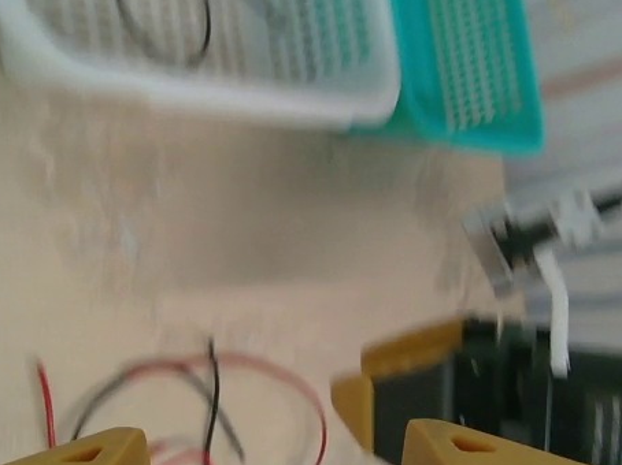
- Work out how far pixel (x=304, y=145) is from the camera's viewpoint. No need to be exact.
- 46 cm
- Work out how far pixel (x=306, y=131) is from the camera's viewpoint. No need to be exact.
- 46 cm
- Work out how far pixel (x=615, y=311) is from the camera's viewpoint. No need to be exact.
- 73 cm
- Work out how far pixel (x=350, y=349) is from the camera's viewpoint. No need to be exact.
- 46 cm
